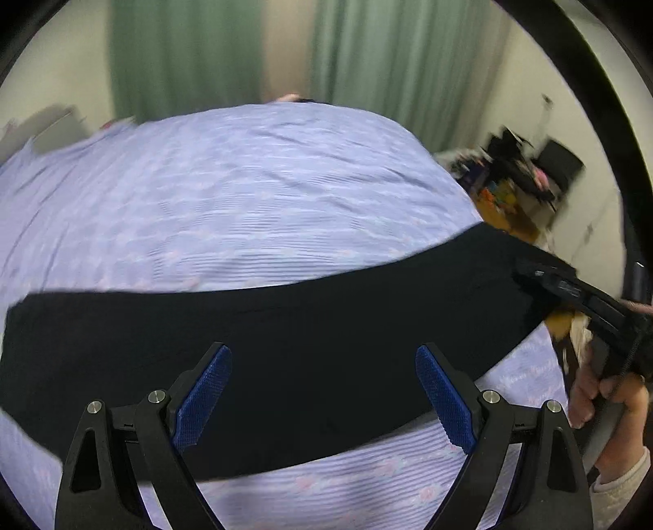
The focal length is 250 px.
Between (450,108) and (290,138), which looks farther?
(450,108)

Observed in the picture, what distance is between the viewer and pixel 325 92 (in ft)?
4.989

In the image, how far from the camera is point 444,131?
70.77 inches

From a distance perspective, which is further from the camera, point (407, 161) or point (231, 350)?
point (407, 161)

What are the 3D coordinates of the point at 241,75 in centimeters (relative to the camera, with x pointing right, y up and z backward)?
(-61.4, 150.8, -135.6)

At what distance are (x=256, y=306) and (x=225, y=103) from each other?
78.03 inches

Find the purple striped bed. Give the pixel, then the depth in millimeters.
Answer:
(244,195), 437 millimeters

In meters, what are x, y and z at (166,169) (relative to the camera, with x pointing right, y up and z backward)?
(-0.385, 0.263, -0.486)

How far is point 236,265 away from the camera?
0.337 m

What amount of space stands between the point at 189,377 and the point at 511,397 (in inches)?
15.44

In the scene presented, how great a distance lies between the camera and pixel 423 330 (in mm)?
298

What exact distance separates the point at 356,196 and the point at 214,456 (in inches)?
19.03

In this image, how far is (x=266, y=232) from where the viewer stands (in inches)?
15.11

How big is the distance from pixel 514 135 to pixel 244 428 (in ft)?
7.297

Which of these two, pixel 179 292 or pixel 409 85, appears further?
pixel 409 85

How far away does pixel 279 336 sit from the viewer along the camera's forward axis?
282 mm

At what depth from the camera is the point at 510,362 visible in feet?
0.967

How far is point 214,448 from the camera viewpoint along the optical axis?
7.54 inches
